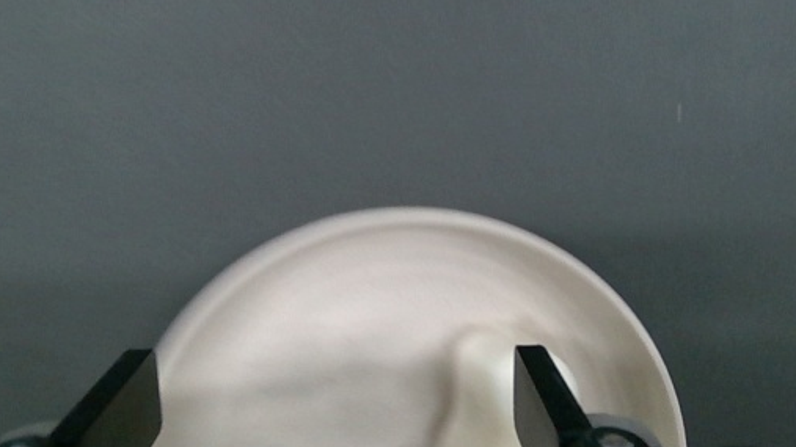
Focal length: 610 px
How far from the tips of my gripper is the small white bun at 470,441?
Approx. 93 mm.

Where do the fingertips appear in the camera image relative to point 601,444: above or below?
Above.

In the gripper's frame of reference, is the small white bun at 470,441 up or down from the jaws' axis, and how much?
52 mm down.

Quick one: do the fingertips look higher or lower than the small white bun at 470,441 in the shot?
Higher.

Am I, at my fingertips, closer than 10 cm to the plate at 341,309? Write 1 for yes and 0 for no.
1

